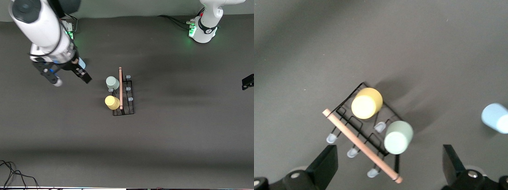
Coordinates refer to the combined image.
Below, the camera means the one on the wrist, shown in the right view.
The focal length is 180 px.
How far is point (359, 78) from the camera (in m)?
0.56
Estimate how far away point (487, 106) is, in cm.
57.7
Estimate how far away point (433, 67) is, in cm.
55.4
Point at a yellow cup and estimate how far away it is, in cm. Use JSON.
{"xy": [366, 103], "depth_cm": 41.9}
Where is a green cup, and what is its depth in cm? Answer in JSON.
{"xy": [398, 137], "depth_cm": 43.0}
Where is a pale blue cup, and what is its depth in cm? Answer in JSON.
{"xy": [499, 118], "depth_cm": 50.3}
